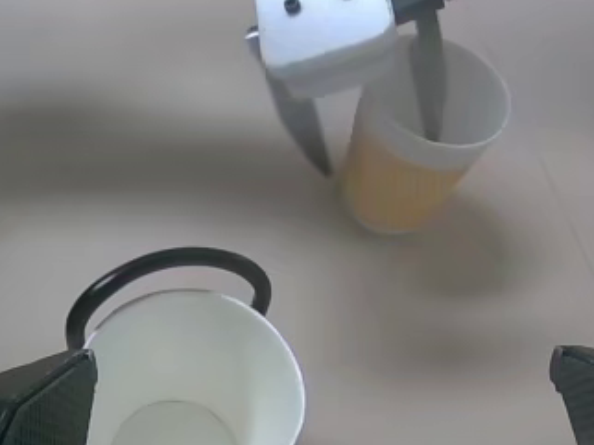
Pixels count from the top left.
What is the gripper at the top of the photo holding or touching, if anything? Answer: Reaching into a tan and white cup
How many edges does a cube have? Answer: Twelve edges
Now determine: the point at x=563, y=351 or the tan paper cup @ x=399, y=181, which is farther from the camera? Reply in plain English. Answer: The tan paper cup @ x=399, y=181 is the farther one.
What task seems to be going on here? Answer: Robot grippers handling cups
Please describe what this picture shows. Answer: A robot gripper at the top has one finger inside a tan and white cup, while a white cup with a black loop-shaped handle sits at the lower left on a pale surface, near the dark fingers at the photo's edges.
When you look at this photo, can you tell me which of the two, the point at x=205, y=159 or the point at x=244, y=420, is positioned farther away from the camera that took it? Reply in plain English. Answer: It would be the point at x=205, y=159.
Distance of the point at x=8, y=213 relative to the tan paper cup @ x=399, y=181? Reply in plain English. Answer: roughly 196 millimeters
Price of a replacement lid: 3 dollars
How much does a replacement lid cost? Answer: A replacement lid costs 3 dollars.
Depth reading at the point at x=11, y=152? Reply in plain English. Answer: Maybe 381 millimeters.
